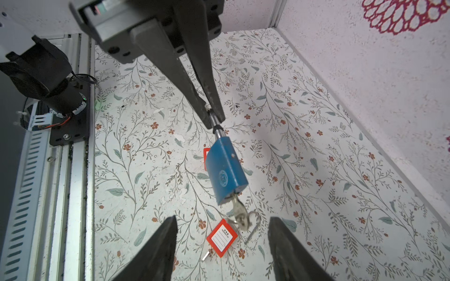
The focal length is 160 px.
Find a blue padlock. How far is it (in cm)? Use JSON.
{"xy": [225, 172], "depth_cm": 10.5}
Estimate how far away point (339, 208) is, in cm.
35.5
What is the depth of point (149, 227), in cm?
29.7
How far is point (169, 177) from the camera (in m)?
0.344
